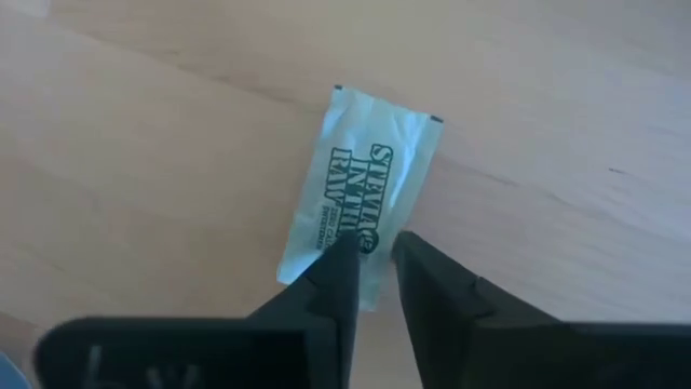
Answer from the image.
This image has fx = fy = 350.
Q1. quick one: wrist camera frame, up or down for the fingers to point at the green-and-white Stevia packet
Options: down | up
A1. up

